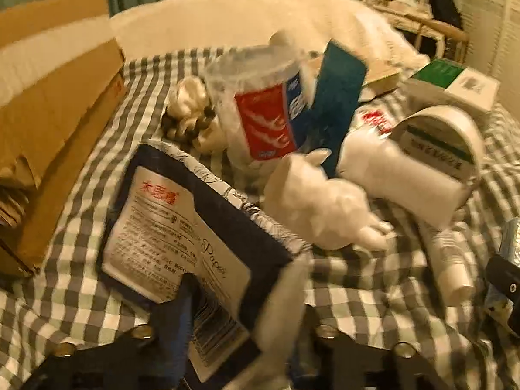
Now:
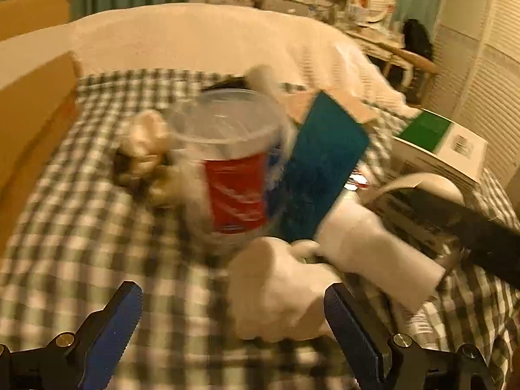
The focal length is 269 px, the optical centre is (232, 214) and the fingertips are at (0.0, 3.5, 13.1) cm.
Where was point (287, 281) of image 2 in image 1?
[302, 182]
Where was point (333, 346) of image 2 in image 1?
[363, 259]
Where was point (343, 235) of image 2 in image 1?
[366, 161]
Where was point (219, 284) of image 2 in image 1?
[258, 205]
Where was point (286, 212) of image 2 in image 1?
[313, 144]
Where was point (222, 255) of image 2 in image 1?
[261, 184]
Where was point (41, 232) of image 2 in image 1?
[100, 177]
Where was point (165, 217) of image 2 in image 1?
[211, 161]
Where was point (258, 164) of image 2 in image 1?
[280, 93]
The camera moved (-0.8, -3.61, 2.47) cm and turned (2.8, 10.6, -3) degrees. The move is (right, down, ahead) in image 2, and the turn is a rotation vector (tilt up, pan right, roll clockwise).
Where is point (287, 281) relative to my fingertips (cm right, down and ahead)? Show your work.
Same point in image 1: (302, 182)
Lens distortion: small
With the camera's turn undone = (302, 182) rotated by (-2.8, -10.6, 3) degrees = (252, 198)
Parallax in y = 198 − 281 = -83 px
Pixels from centre = 198 − 214 = -16 px
Depth = (focal length × move down − pixels from centre × move ahead) / parallax = (269 × (-3.61) − (-16) × 2.47) / (-83) = (-971.09 − (-39.52)) / (-83) = -931.57 / (-83) = 11.2 cm
Right of the camera ≈ 2.4 cm
Down from the camera ≈ 2.9 cm
Offset = (right, down, depth) − fingertips = (2.4, 2.9, 11.2) − (0.0, 3.5, 13.1) = (2.4, -0.6, -1.9) cm
Would the fingertips close on that exact spot? maybe
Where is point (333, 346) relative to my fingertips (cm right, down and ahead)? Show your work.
Same point in image 1: (363, 259)
Lens distortion: too large to triangulate
Estimated depth ≈ 12.5 cm
Right of the camera ≈ 5.5 cm
Down from the camera ≈ 7.1 cm
Offset = (right, down, depth) − fingertips = (5.5, 7.1, 12.5) − (0.0, 3.5, 13.1) = (5.5, 3.6, -0.6) cm
Would the fingertips close on that exact spot? no
